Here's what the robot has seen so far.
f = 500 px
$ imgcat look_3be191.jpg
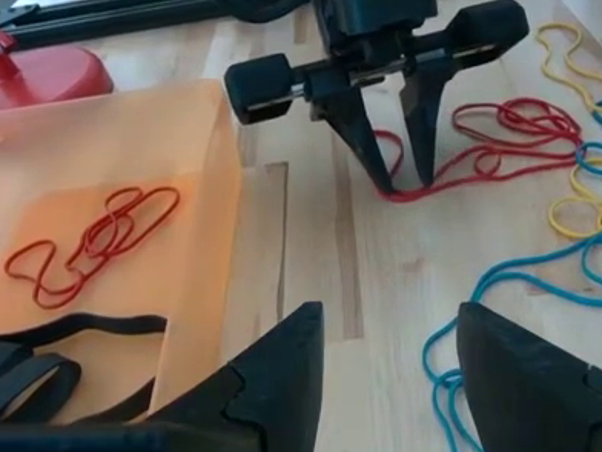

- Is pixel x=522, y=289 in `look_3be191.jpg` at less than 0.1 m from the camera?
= no
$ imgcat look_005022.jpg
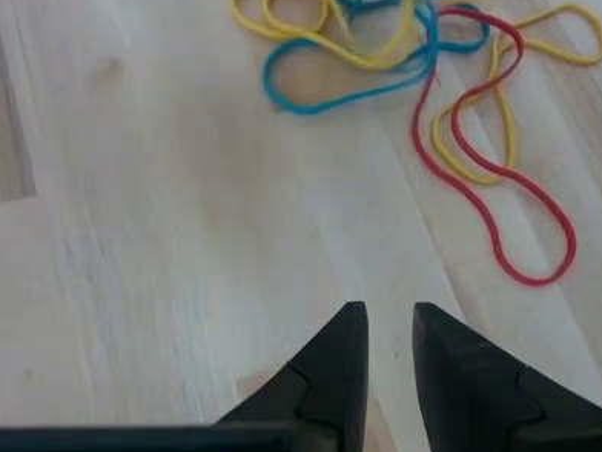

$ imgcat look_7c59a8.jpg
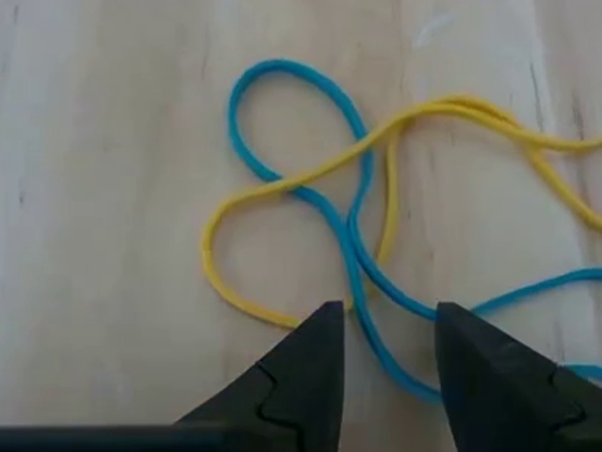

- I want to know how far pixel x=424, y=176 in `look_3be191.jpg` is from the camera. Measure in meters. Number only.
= 0.311
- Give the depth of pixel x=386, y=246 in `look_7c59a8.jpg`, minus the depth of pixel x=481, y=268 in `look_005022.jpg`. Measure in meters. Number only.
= -0.077
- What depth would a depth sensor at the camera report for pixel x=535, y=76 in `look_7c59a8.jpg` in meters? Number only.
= 0.140
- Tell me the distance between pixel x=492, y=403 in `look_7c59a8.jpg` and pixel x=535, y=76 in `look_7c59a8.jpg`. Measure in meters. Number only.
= 0.106
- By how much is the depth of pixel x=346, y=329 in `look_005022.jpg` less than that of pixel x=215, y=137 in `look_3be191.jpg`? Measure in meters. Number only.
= 0.218
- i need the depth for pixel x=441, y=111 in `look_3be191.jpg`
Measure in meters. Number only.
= 0.372
